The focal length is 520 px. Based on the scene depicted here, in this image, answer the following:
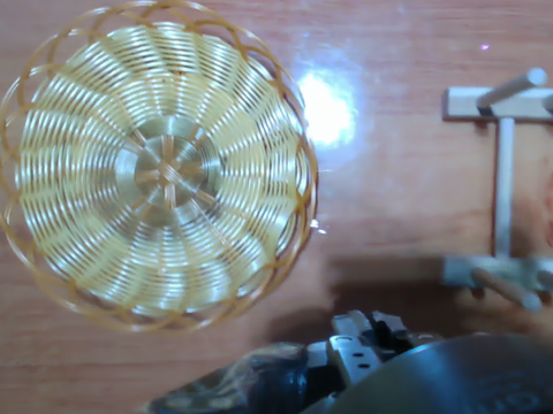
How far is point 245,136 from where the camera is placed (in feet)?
1.219

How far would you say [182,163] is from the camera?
0.377 meters

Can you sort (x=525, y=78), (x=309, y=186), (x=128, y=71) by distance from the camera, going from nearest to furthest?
(x=525, y=78)
(x=309, y=186)
(x=128, y=71)

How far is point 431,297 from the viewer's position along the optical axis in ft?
1.224

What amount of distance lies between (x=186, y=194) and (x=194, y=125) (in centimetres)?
5.0

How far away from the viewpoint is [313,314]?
1.251ft

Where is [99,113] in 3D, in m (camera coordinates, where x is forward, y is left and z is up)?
(0.377, 0.127, 0.067)

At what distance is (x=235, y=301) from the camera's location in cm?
35.7

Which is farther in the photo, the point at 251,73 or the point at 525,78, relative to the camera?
the point at 251,73

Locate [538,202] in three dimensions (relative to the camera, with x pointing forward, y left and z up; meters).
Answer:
(0.365, -0.183, 0.003)

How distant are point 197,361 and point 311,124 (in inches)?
7.69

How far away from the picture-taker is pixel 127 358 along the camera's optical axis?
1.297ft

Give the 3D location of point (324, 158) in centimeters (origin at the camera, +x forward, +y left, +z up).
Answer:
(37.7, -3.5, 3.5)

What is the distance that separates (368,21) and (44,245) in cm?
27.6

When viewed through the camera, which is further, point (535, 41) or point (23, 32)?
point (23, 32)

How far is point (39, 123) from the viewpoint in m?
0.363

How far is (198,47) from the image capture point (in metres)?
0.355

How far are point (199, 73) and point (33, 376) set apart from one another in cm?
26.3

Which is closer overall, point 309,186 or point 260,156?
point 309,186

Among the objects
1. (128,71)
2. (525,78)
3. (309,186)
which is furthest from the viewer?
(128,71)

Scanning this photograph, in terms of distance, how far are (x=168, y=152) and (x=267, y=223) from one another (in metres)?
0.089

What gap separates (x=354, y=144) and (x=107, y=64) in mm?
182

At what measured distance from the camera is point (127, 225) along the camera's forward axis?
0.379 meters
